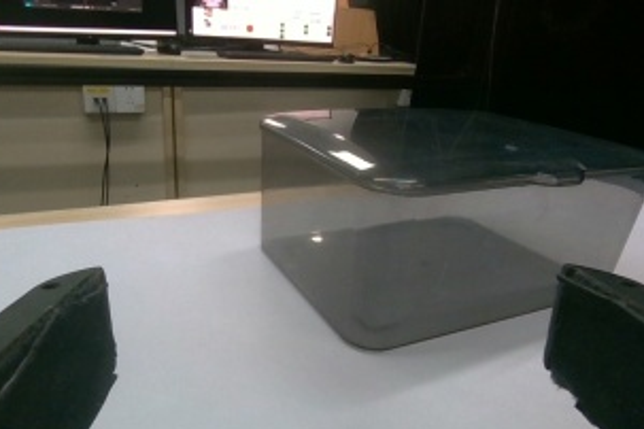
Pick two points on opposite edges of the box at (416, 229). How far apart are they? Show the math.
Physical size ~ 25.2 cm
Endpoints: (262, 229), (630, 229)
Size in pixels = 630 - 262 = 368 px
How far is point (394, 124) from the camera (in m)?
0.32
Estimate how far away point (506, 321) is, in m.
0.29
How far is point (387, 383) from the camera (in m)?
0.24
